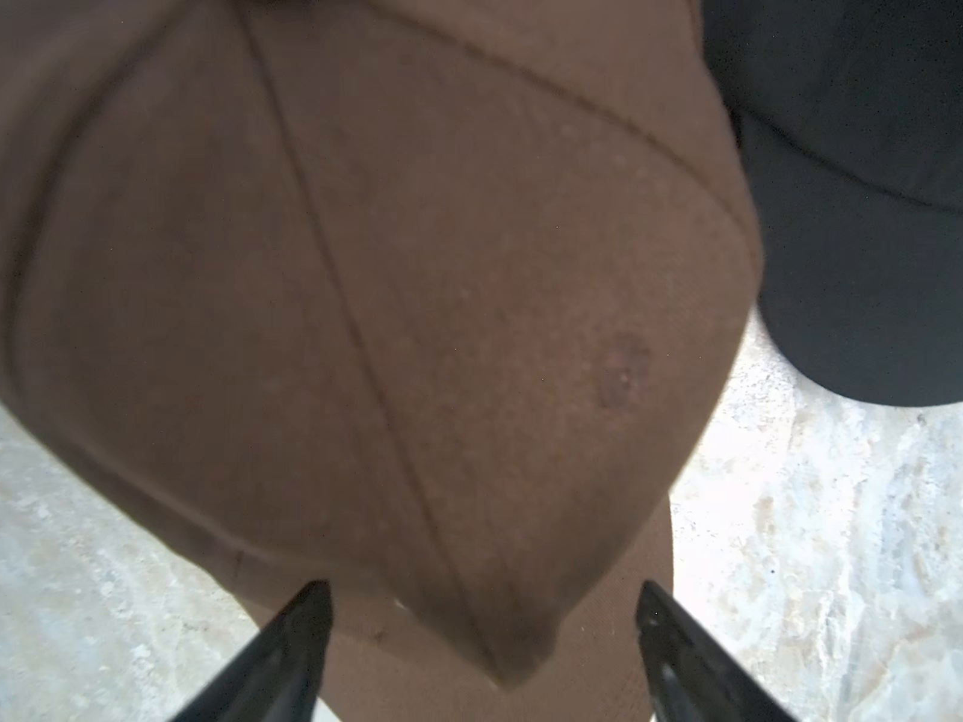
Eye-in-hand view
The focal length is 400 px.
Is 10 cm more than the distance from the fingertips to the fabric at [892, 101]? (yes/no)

No.

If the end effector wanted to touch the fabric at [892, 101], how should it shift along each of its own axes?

Right: 15.1 cm, up: 10.3 cm and forward: 11.3 cm.

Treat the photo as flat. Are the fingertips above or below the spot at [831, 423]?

Below.

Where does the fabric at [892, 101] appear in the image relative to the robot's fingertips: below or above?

Above.

